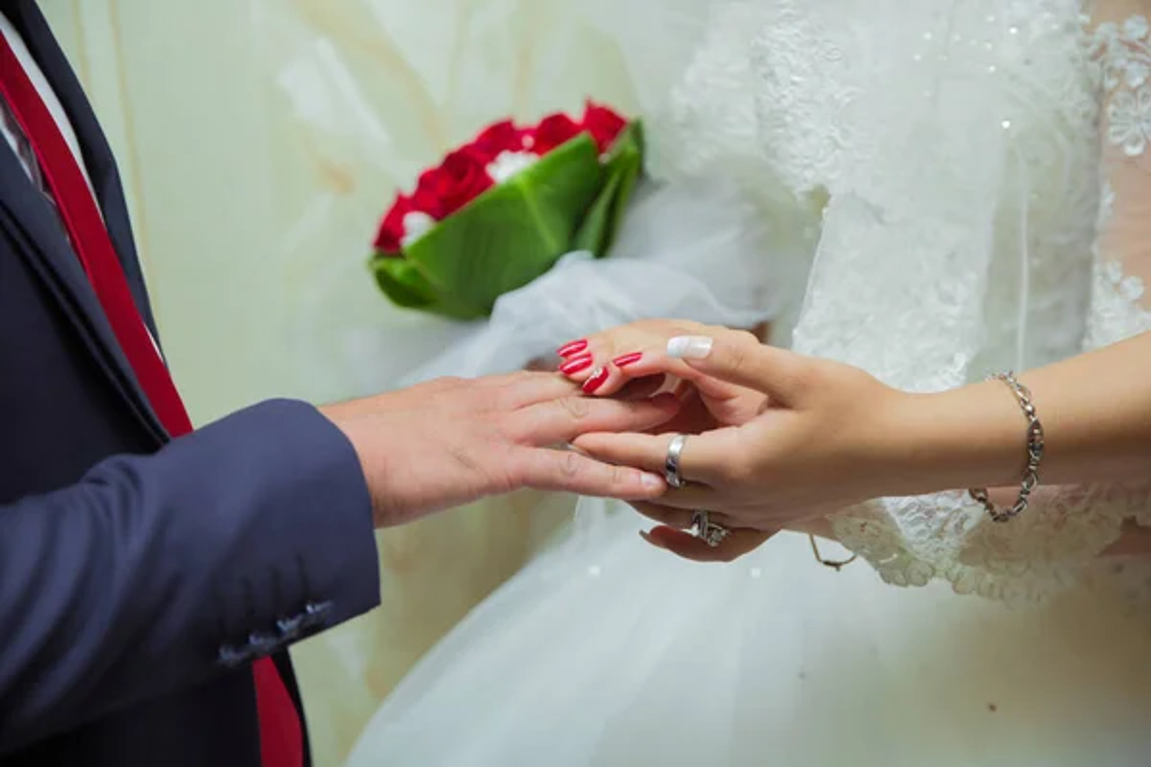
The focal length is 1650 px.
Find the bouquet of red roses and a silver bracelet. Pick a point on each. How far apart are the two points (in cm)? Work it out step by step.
Bouquet of red roses: pixel (507, 211), depth ≈ 113.0 cm
Silver bracelet: pixel (1031, 455), depth ≈ 82.5 cm
Offset in the image plane ≈ 31.4 cm
Depth offset = 113.0 − 82.5 = 30.5 cm
Total distance = √(offset in the image plane² + depth offset²) = √(31.4² + 30.5²) = 43.8 cm
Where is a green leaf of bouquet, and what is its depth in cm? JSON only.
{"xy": [511, 231], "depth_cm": 113.9}
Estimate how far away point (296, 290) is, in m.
1.314
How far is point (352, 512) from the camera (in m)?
0.743
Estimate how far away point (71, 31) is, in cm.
126.2
